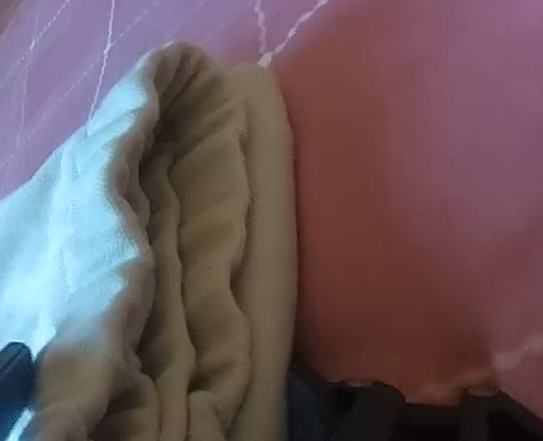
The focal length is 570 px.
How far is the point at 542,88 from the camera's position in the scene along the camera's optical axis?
5.61 inches

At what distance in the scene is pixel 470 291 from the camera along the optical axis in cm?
13.4

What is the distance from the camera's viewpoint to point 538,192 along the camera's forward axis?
13.2cm

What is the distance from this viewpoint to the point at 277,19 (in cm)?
25.8

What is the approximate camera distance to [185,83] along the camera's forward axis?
0.574 feet

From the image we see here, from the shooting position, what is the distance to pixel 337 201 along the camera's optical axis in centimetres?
17.7

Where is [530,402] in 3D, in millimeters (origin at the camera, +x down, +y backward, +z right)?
(38, -111, 58)

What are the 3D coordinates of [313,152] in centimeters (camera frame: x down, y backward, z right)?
(-2.3, -19.2, 1.4)

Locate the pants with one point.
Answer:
[207, 254]

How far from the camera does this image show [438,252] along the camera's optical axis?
5.75 inches

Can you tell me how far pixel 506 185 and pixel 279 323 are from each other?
6.9 centimetres

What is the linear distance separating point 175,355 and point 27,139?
41.1 cm

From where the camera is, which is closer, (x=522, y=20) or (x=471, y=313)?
(x=471, y=313)

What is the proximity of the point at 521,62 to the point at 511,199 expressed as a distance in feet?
0.143

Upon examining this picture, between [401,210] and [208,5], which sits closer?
[401,210]

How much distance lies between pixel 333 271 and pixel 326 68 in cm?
8.8

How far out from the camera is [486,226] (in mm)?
139

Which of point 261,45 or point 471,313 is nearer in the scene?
point 471,313
